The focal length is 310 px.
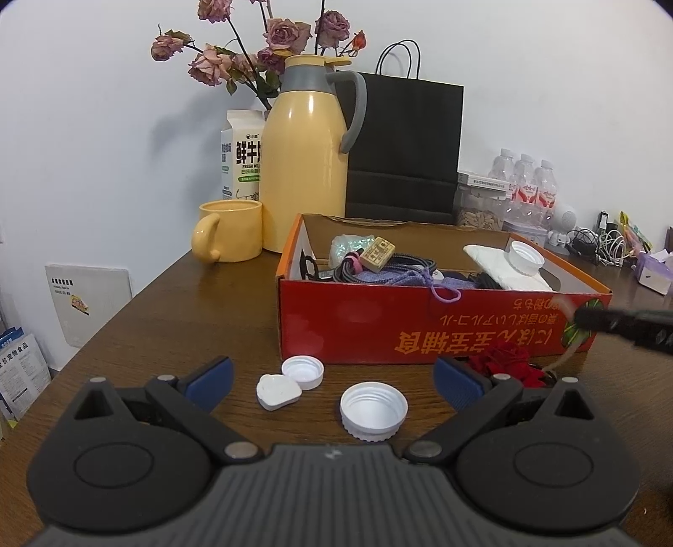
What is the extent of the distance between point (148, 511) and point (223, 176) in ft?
1.90

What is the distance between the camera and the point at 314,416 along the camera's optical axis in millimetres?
189

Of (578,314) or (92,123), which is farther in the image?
(92,123)

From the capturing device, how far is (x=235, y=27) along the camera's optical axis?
1.747ft

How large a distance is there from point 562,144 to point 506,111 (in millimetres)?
198

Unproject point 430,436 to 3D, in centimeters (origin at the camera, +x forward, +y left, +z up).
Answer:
(6.4, -2.2, -3.6)

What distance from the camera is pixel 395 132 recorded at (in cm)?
54.3

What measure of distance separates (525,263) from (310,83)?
0.38 meters

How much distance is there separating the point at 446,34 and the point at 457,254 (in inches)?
21.77

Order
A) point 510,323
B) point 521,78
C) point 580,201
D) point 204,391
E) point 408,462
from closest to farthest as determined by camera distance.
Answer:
point 408,462 < point 204,391 < point 510,323 < point 521,78 < point 580,201

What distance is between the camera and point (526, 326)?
231 millimetres

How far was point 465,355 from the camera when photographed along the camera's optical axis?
24.1cm

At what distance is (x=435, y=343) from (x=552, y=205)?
660 millimetres

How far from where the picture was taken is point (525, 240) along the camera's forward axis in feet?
1.30

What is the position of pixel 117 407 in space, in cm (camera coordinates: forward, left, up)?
(6.6, 5.9, -3.5)

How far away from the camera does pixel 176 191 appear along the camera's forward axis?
689 mm

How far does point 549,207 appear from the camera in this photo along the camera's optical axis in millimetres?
633

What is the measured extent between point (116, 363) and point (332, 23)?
0.56 m

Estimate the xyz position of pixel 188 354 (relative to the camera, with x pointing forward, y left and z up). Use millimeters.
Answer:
(237, 121, -61)

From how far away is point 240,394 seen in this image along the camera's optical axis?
202mm

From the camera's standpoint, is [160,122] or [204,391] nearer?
[204,391]

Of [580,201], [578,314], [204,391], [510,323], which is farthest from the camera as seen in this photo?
[580,201]

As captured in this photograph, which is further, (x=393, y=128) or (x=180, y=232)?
(x=180, y=232)
